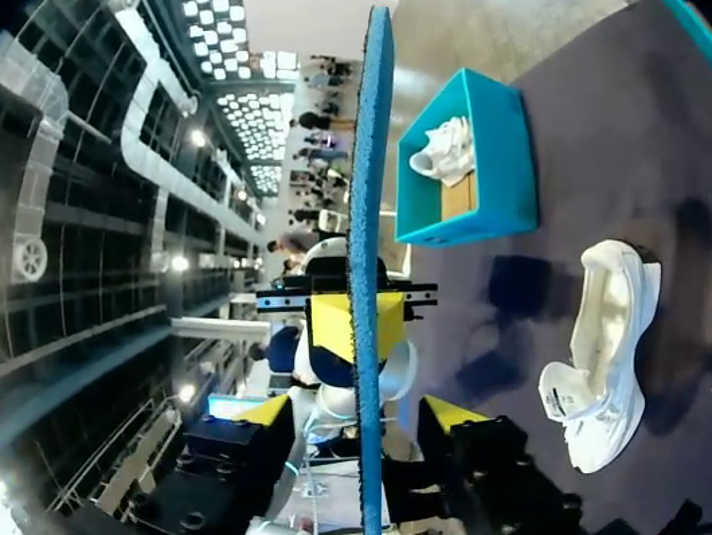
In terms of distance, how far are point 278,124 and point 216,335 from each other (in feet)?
18.559

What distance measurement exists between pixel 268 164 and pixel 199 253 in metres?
3.069

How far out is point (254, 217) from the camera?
24.480 feet

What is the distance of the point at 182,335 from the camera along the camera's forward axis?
5944 millimetres

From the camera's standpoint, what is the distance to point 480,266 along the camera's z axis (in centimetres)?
58.6

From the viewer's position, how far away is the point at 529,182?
1.360 feet

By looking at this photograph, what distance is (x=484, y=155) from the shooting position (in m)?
0.391

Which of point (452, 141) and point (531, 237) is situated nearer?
point (531, 237)

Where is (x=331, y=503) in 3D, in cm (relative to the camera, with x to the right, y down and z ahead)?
(-11.3, 103.1, 92.3)

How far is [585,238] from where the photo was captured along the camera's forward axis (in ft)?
1.031

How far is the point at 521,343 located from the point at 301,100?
756.9 cm

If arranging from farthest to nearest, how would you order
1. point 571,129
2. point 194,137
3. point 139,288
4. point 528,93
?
point 194,137, point 139,288, point 528,93, point 571,129

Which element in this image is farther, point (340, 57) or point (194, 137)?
point (194, 137)

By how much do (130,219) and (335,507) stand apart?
6.115 m

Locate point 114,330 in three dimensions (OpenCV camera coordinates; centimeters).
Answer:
(-483.7, 109.9, 402.4)

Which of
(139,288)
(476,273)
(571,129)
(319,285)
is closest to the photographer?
(319,285)

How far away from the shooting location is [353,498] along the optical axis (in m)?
0.942

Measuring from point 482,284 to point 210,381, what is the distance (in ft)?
26.104

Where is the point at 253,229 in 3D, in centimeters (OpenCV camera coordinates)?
(-286.1, -110.9, 751.6)

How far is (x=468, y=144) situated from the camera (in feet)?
1.708

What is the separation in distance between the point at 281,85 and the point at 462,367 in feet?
25.553

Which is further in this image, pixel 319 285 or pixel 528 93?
pixel 528 93

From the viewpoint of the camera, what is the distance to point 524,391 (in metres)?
0.401
